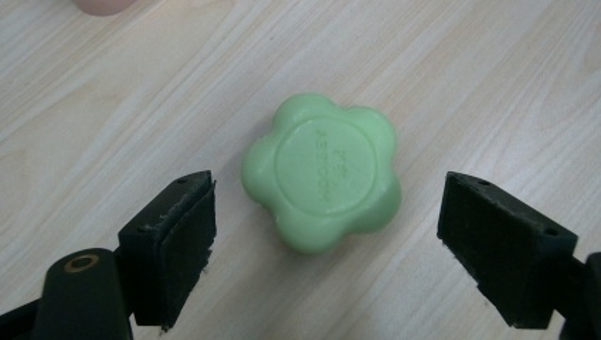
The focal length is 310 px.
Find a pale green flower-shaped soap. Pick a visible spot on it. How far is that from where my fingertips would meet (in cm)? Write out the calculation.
Where the fingertips would meet: pixel (328, 187), depth ≈ 11.2 cm
Pale green flower-shaped soap: pixel (319, 177), depth ≈ 11.4 cm
Forward = object depth - fingertip depth = 11.4 - 11.2 = 0.2 cm
Right of the fingertips ≈ -0.3 cm
Down from the fingertips ≈ -0.4 cm
Distance = sqrt(forward^2 + right^2 + down^2) = sqrt(0.2^2 + (-0.3)^2 + (-0.4)^2) = 0.5 cm
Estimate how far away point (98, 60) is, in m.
0.160
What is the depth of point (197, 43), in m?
0.162
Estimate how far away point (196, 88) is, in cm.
15.8
